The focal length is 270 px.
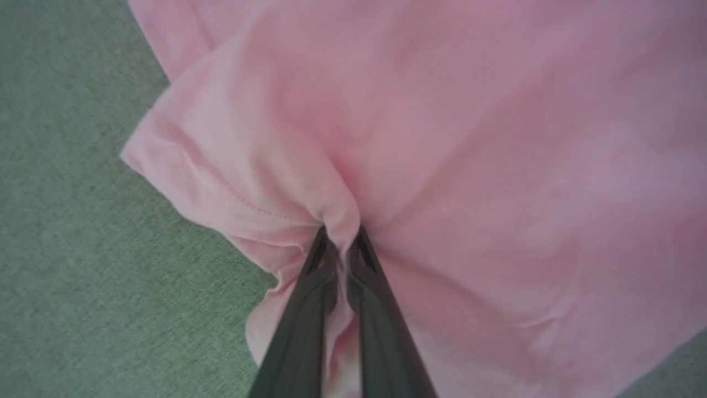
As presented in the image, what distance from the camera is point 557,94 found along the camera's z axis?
137 millimetres

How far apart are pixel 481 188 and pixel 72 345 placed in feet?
0.665

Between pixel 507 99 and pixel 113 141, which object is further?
pixel 507 99

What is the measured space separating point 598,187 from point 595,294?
0.056 m

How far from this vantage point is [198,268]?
11.1 cm

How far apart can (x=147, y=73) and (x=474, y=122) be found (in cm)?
15.1

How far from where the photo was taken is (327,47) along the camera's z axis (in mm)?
127

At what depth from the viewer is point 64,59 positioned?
0.374ft

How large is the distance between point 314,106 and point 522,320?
0.145 m

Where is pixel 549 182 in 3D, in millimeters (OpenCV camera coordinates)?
(101, -5, 136)

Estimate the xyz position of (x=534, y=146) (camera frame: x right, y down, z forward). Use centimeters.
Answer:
(9.3, -2.4, 13.6)

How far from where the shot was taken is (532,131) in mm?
136

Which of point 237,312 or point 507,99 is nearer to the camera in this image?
point 237,312

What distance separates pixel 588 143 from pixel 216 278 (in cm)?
18.7

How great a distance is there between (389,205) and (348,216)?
0.079ft

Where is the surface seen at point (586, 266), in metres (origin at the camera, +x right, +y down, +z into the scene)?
(0.122, 0.038, 0.137)

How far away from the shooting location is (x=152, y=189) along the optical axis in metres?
0.113

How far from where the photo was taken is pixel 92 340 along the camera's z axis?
0.114 m

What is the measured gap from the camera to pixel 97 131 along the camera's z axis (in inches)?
4.52

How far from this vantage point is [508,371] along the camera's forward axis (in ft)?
0.427
